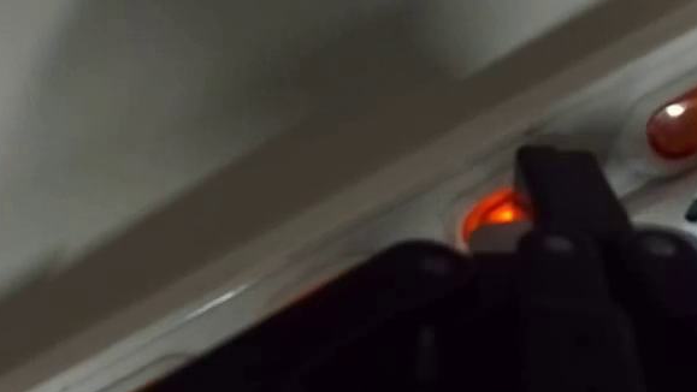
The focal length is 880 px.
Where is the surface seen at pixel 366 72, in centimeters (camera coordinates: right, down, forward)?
(0.4, -2.9, 20.6)

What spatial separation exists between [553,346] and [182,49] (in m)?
0.133

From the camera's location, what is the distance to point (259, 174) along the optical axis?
0.211 metres

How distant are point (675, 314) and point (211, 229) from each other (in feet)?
0.419

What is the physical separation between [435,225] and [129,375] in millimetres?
68

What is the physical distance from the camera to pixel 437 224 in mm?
177

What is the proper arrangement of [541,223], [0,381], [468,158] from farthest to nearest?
1. [0,381]
2. [468,158]
3. [541,223]

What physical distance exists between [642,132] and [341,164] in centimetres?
7.2

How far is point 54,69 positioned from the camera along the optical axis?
20.5 cm

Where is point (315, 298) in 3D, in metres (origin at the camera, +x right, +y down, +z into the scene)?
(-0.004, 0.013, 0.114)

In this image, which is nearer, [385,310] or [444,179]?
[385,310]

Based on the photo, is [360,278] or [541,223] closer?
[360,278]

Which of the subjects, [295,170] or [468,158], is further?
[295,170]

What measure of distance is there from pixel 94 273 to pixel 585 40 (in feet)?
0.423

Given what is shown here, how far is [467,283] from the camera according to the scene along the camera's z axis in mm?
121

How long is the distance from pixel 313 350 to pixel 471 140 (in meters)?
0.086

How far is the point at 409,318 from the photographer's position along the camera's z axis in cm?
11.1

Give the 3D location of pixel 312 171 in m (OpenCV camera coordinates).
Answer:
(-0.008, -0.006, 0.211)

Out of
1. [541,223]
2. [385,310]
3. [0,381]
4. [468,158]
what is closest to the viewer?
[385,310]

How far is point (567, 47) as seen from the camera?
206mm

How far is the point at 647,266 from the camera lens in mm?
123

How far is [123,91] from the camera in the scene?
20.6 centimetres

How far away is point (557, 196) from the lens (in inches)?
5.73
